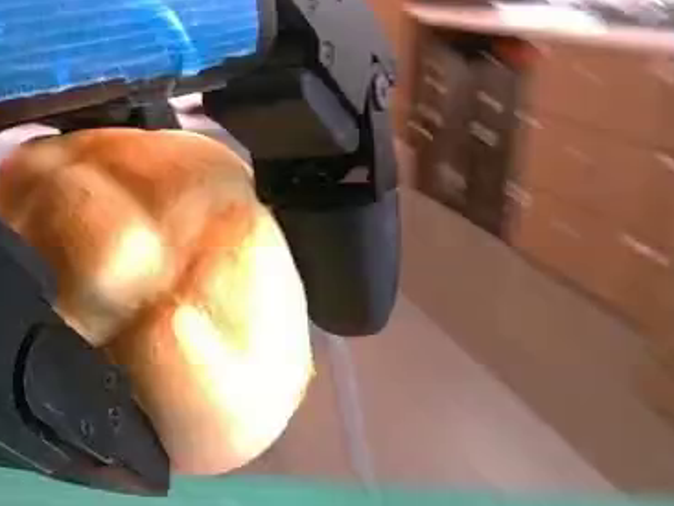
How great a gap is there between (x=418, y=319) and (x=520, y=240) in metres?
0.702

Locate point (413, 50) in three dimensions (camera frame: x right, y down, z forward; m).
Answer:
(0.369, -0.987, 3.511)

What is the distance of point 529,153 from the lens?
2.721 metres

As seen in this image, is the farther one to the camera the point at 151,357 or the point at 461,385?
the point at 461,385

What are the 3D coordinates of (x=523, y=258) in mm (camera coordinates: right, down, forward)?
(696, 16, 2826)

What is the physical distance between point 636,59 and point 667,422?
1046 millimetres

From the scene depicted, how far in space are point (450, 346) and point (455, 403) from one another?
30.7 cm

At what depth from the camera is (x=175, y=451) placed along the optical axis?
13.8 centimetres

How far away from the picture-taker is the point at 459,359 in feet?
6.900

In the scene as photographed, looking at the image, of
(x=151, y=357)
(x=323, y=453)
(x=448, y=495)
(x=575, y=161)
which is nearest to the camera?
(x=151, y=357)

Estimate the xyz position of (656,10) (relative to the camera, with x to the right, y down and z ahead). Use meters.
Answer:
(1.036, -0.794, 2.410)

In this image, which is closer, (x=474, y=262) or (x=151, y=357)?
(x=151, y=357)

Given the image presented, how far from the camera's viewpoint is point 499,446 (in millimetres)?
1736

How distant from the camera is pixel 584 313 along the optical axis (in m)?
2.462

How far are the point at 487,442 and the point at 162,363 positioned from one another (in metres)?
1.709

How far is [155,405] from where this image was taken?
0.431 ft

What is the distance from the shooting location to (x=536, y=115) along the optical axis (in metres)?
2.654

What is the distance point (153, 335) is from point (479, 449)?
167.7 cm

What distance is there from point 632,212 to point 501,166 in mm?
746

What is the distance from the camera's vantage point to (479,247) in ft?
9.911

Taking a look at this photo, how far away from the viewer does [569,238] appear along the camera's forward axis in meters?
2.570

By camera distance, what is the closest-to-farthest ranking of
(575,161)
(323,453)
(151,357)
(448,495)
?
(151,357) → (448,495) → (323,453) → (575,161)

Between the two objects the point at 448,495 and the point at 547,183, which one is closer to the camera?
the point at 448,495
